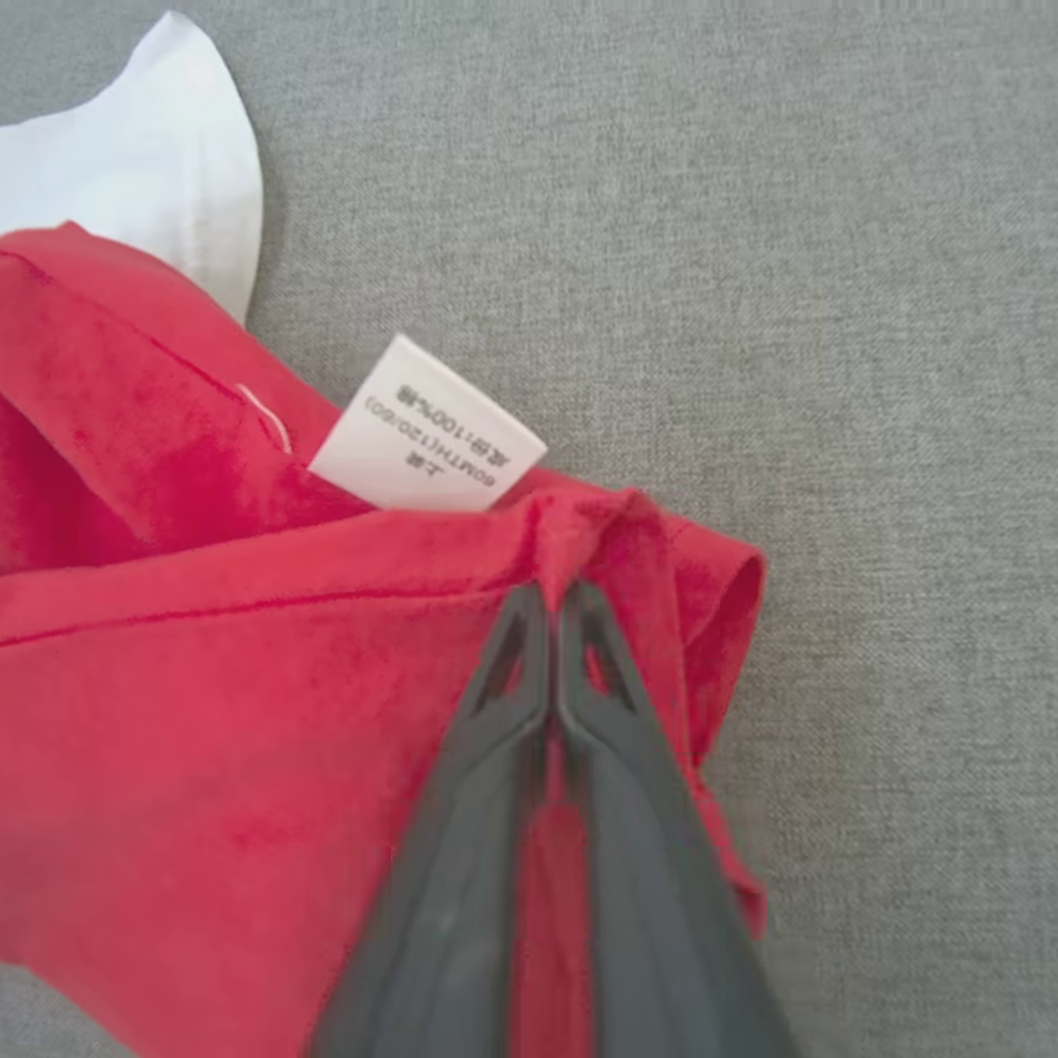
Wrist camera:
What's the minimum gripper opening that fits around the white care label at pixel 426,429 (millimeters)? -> 26 millimeters.
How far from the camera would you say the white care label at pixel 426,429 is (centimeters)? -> 10.5 centimeters.
